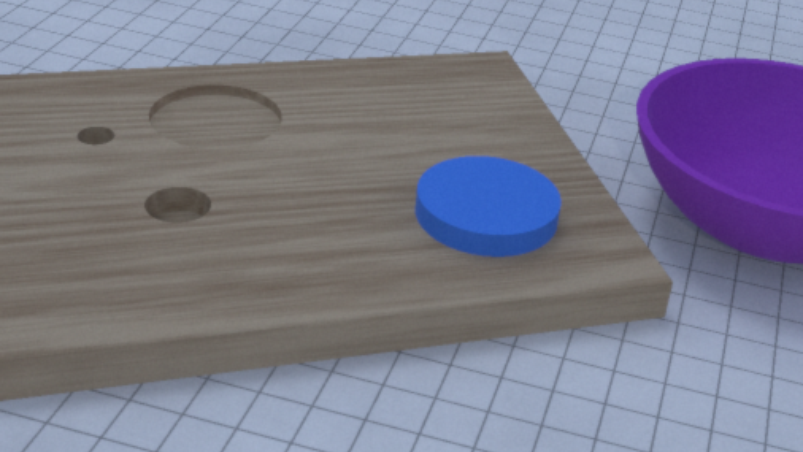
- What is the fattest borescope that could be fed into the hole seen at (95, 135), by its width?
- Around 0.4 inches.
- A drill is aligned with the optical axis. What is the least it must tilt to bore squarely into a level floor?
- Around 56 deg.
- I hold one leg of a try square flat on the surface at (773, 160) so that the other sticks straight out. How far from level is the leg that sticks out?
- Around 59 deg.
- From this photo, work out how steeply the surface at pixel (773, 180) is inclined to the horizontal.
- Around 0 deg.
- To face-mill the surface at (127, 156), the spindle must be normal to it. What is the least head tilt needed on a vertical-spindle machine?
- Around 0 deg.
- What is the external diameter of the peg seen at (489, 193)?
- Around 1.4 inches.
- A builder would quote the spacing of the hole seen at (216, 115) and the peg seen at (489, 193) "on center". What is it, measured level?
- Around 3.3 inches.
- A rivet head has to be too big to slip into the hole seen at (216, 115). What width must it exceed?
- Around 1.4 inches.
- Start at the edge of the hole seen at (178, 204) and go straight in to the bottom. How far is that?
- Around 0.3 inches.
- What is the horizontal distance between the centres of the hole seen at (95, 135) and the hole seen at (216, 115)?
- Around 1.3 inches.
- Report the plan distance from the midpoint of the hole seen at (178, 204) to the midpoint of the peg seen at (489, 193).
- Around 3.0 inches.
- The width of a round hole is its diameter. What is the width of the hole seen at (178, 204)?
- Around 0.6 inches.
